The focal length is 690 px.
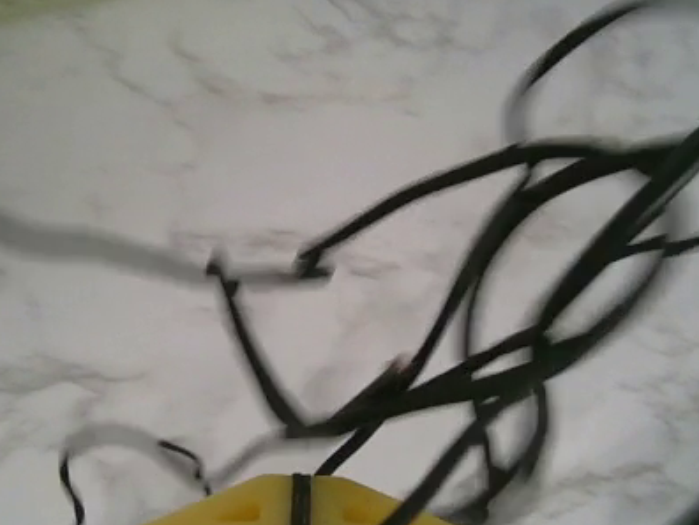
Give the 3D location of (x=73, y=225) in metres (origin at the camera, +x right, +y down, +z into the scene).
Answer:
(-0.128, -0.017, 0.310)

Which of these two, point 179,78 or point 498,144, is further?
point 498,144

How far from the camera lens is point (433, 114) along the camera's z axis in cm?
41.9

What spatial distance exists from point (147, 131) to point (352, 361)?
0.154 m

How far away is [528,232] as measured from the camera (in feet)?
1.403

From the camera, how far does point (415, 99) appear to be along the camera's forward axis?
41.6 cm

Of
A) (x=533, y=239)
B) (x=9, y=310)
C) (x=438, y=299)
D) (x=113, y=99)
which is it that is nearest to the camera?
(x=9, y=310)

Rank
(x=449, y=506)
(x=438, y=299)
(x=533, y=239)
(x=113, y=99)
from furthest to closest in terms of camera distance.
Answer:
(x=533, y=239) → (x=438, y=299) → (x=449, y=506) → (x=113, y=99)

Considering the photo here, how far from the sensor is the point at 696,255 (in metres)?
0.486

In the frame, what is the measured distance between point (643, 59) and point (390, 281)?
279mm

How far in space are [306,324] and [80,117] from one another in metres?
0.149

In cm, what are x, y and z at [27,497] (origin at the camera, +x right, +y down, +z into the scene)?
(-13.5, 9.8, 27.3)

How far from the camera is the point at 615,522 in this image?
40.1 centimetres

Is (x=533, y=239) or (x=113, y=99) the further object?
(x=533, y=239)

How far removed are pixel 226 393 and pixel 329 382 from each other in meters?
0.054

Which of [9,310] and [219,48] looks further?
[219,48]

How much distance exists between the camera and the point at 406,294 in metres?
0.379

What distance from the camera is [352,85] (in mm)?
398

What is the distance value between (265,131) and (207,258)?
7.8cm

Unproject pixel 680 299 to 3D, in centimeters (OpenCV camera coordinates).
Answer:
(21.8, 2.5, 47.0)

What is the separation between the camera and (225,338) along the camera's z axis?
0.328 meters

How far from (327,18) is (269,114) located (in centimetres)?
7.5

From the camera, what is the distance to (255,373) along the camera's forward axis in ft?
1.081
